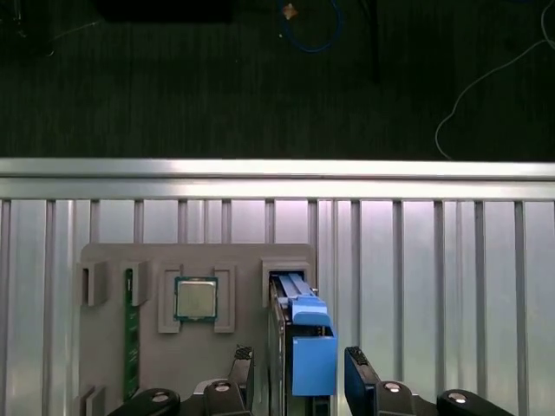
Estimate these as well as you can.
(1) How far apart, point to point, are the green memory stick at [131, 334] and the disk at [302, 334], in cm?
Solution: about 18cm
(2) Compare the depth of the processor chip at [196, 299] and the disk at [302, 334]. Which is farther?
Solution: the processor chip
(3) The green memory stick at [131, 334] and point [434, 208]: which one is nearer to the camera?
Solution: the green memory stick at [131, 334]
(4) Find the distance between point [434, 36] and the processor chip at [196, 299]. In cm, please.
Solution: about 128cm
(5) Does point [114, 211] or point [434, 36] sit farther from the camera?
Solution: point [434, 36]
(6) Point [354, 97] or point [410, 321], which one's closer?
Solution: point [410, 321]
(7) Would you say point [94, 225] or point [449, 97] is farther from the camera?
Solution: point [449, 97]
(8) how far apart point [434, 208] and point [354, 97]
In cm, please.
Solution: about 93cm
